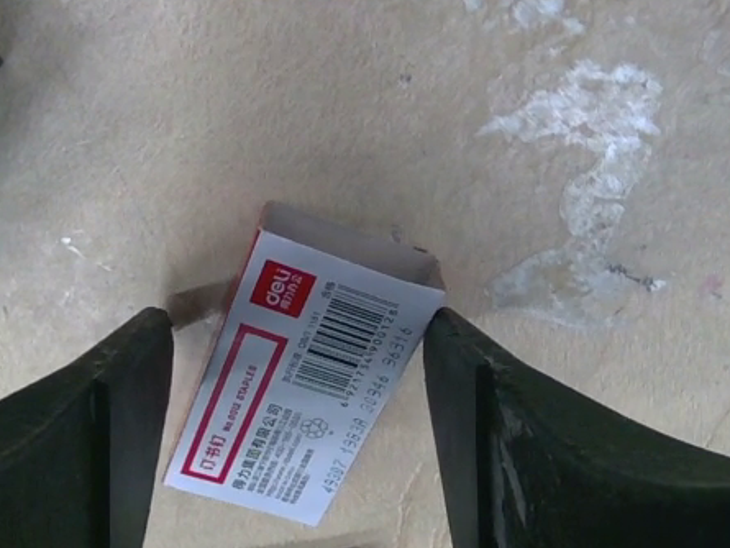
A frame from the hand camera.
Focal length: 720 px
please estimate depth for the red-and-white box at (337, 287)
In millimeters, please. Somewhere near 138 mm.
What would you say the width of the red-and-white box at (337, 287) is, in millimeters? I'd put it at 37 mm.
